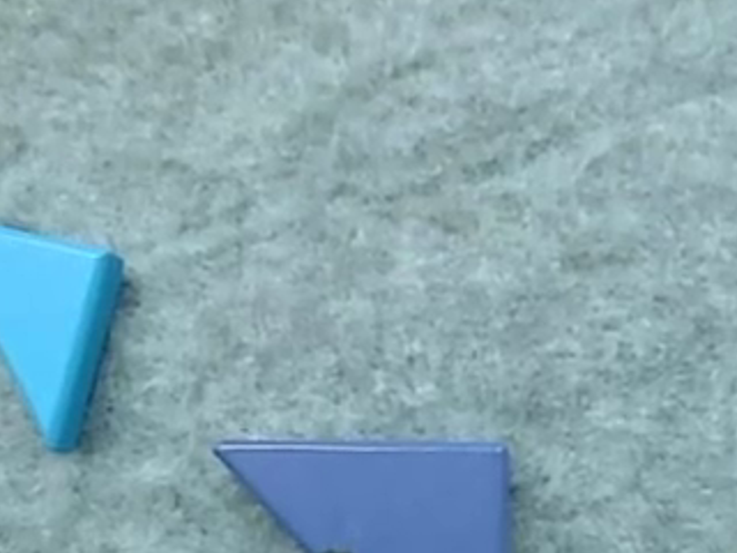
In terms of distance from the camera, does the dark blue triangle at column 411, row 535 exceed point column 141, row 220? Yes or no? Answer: No
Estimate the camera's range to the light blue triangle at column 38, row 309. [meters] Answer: Estimated at 0.175 m.
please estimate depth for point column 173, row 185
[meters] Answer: 0.187 m or so.
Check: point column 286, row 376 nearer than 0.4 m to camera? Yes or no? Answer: Yes
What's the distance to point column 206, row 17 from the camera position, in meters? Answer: Approximately 0.193 m.
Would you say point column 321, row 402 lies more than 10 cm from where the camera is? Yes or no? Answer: Yes
